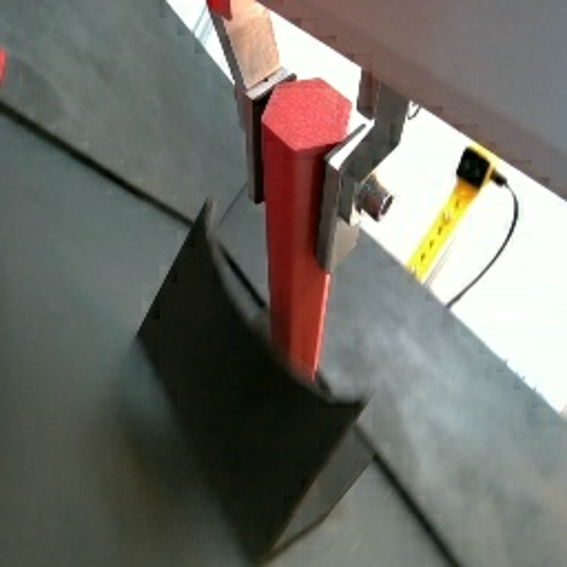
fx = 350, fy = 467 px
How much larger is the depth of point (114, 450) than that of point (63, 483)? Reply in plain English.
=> 2.4 centimeters farther.
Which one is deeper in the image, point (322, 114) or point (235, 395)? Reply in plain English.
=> Point (235, 395) is the more distant one.
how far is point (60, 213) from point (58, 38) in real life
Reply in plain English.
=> I get 16.8 centimeters.
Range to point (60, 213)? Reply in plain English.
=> The camera is 24.5 centimeters from point (60, 213).
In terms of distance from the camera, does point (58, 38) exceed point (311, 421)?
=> Yes.
